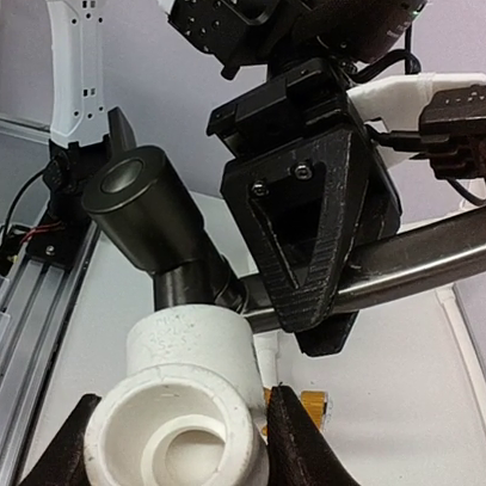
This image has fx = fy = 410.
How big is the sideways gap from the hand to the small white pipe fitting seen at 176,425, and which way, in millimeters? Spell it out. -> Five millimetres left.
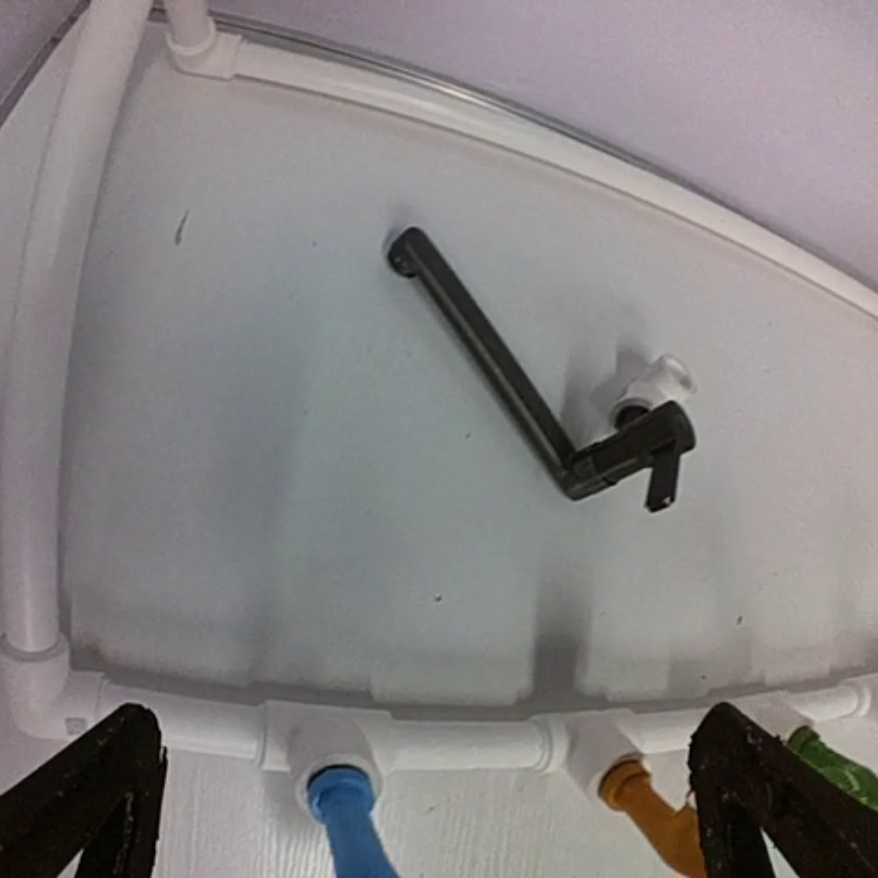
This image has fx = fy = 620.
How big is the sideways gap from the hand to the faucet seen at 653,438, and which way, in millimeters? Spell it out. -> One hundred nineteen millimetres right.
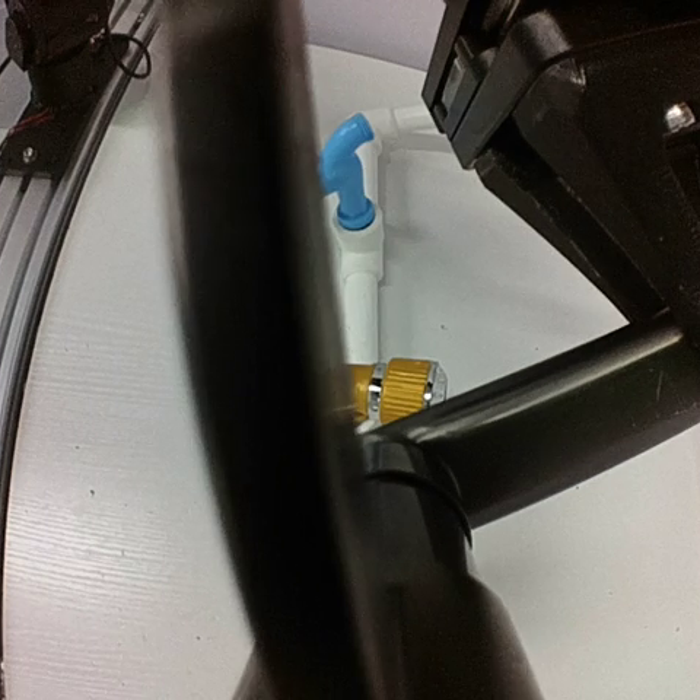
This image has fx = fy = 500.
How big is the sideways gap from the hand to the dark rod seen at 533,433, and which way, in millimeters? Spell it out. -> Twenty-six millimetres right.
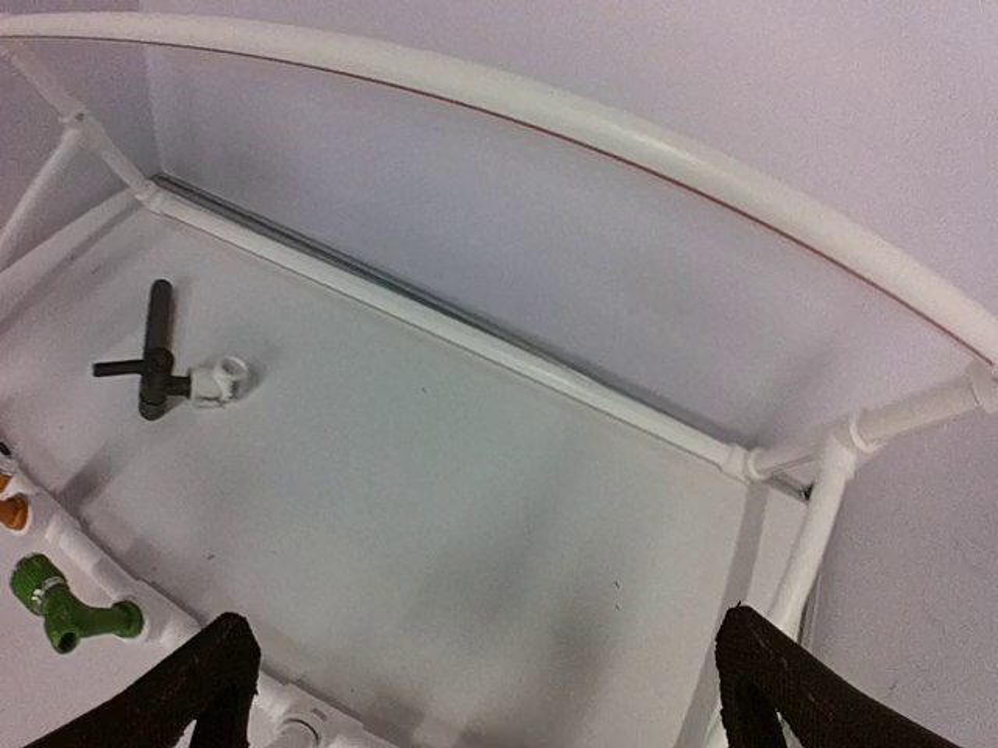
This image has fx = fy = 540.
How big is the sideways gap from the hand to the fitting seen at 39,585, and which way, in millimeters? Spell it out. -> Two hundred eighty-nine millimetres left.
